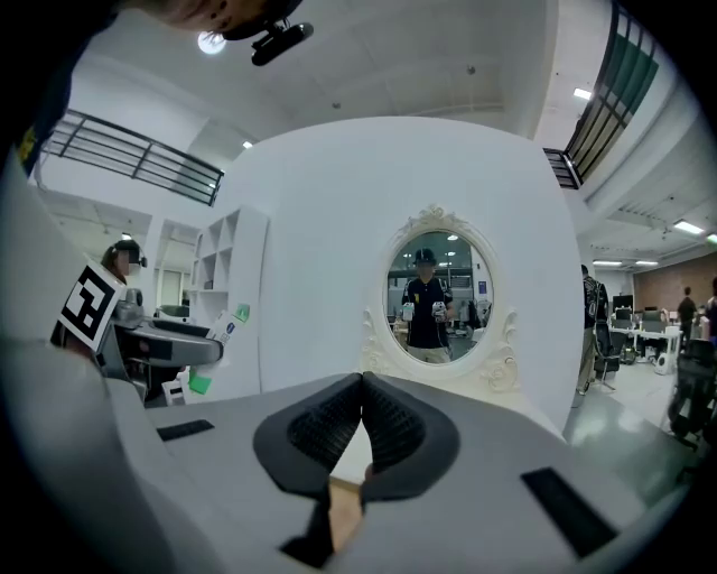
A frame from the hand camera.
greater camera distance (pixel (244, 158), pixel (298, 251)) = pixel (244, 158)
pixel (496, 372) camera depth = 504 mm
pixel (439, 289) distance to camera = 679 mm
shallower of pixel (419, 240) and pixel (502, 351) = pixel (502, 351)
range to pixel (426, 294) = 700 mm
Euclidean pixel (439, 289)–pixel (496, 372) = 403 mm
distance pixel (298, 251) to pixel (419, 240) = 738 mm
